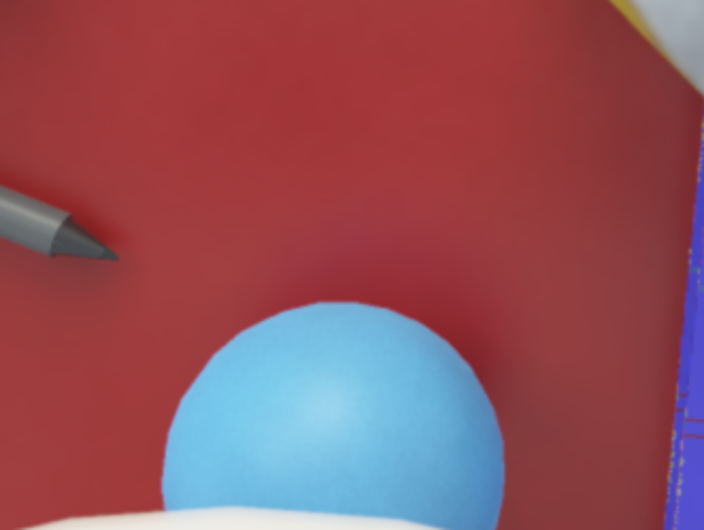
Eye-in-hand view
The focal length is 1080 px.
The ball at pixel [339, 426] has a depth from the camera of 15.9cm.
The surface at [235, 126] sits 19.9cm from the camera.
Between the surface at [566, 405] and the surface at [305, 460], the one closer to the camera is the surface at [305, 460].
